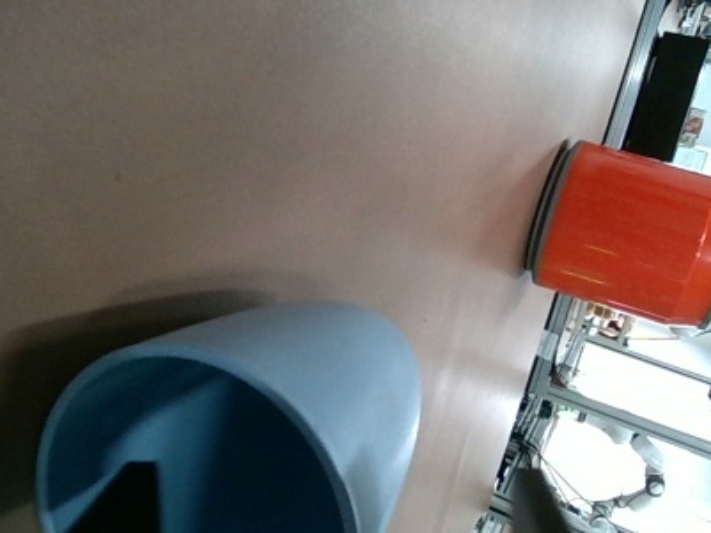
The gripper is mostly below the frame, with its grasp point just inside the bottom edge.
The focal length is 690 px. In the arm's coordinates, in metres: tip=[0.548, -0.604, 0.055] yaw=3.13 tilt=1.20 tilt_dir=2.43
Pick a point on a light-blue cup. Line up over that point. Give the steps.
Light-blue cup: at (254, 502)
Going straight down, the gripper lands at: (154, 428)
Offset right in the picture: about 0.004 m
Offset up in the picture: about -0.027 m
Picture right, in the arm's axes = (cos(yaw), sin(yaw)) = (cos(3.13), sin(3.13)) = (-1.000, 0.012)
Picture up, in the arm's axes = (-sin(yaw), cos(yaw)) = (-0.012, -1.000)
Move = offset right * picture right + offset up * picture up = 0.004 * (-1.000, 0.012) + (-0.027) * (-0.012, -1.000) = (-0.004, 0.027) m
Goal = tip + move = (0.548, -0.604) + (-0.004, 0.027) = (0.544, -0.577) m
Distance to move = sqrt((-0.004)^2 + 0.027^2) = 0.027 m
Lined up before the move (within 0.02 m)? 0.027 >= 0.02, so no
